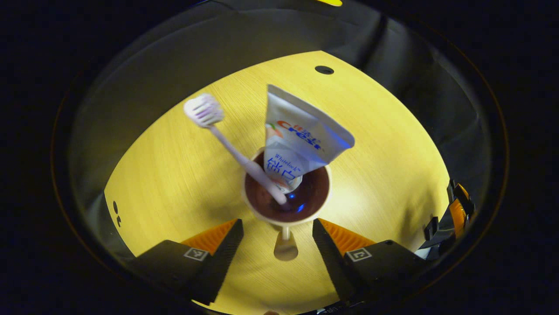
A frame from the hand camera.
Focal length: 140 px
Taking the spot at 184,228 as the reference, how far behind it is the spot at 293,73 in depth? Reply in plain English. It's 9.8 cm farther away.
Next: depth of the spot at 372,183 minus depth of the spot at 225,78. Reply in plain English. -8.0 cm, approximately.
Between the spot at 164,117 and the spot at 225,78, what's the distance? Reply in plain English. It comes to 19.8 cm.
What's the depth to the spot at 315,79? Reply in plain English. 27.7 cm from the camera.
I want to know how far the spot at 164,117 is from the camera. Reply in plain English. Around 25.6 cm.
